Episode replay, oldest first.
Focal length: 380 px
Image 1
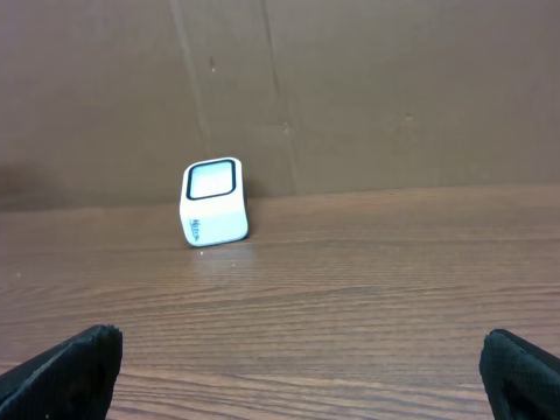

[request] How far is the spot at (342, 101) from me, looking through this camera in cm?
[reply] The spot at (342, 101) is at a depth of 56.8 centimetres.
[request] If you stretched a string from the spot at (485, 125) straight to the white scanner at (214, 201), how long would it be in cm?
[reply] The segment joining the spot at (485, 125) and the white scanner at (214, 201) has a length of 40.2 centimetres.
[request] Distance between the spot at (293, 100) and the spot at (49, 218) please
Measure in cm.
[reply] Between the spot at (293, 100) and the spot at (49, 218), the distance is 52.1 centimetres.
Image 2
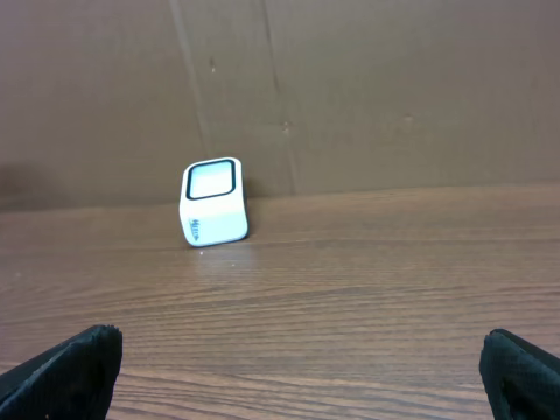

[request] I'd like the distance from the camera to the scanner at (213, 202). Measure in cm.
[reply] The estimated depth of the scanner at (213, 202) from the camera is 52.1 centimetres.
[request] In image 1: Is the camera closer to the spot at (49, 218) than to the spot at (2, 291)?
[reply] nope
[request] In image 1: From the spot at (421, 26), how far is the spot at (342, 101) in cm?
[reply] Measured in 3D, the distance from the spot at (421, 26) to the spot at (342, 101) is 14.7 centimetres.
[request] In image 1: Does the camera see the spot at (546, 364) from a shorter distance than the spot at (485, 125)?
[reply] yep
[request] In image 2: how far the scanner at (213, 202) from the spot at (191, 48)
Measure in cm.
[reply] Between the scanner at (213, 202) and the spot at (191, 48), the distance is 25.8 centimetres.
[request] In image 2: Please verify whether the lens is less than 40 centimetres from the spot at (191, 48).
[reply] nope
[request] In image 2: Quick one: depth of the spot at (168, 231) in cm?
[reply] The distance between the camera and the spot at (168, 231) comes out to 60.8 centimetres.
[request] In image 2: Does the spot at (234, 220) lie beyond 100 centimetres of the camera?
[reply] nope
